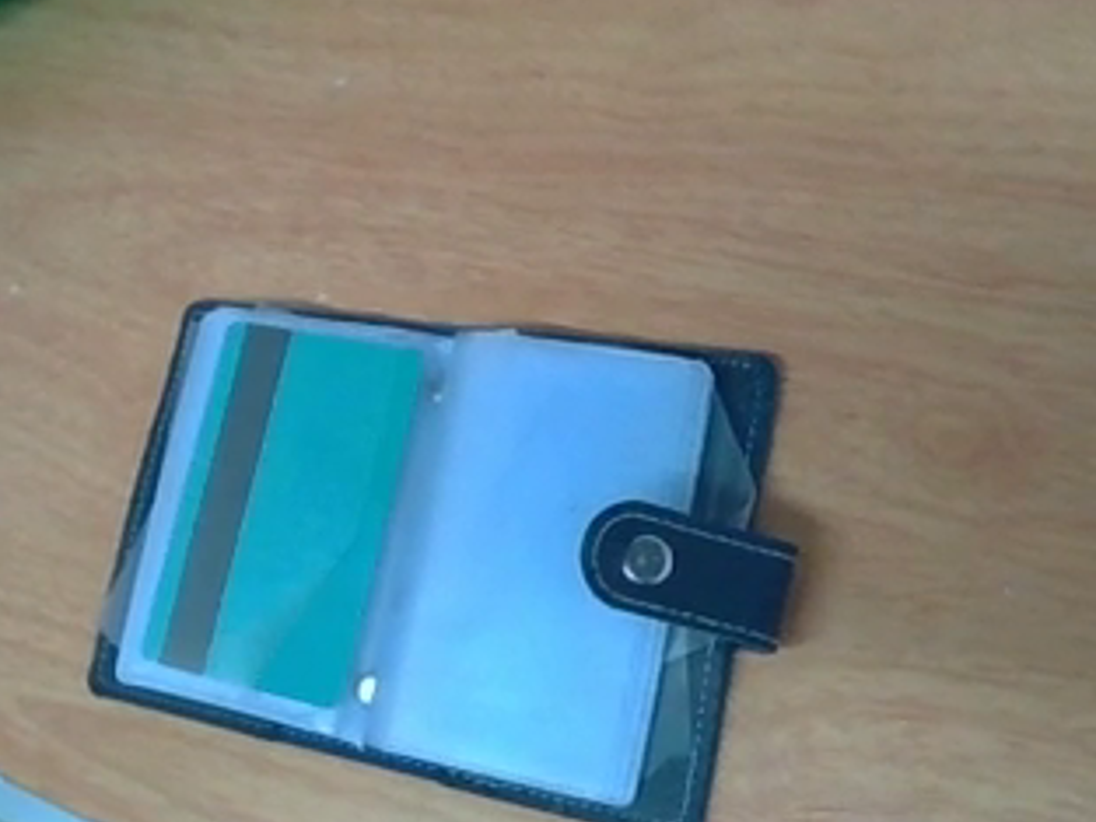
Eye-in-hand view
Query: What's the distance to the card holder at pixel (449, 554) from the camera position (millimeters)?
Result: Looks like 307 mm.
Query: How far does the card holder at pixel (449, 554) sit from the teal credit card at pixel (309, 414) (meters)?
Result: Roughly 0.051 m.
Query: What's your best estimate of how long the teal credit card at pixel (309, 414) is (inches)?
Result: I'd guess 3.3 in.
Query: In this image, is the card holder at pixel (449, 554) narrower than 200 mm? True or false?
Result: true
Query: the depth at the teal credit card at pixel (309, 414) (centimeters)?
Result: It's roughly 33.0 cm from the lens.
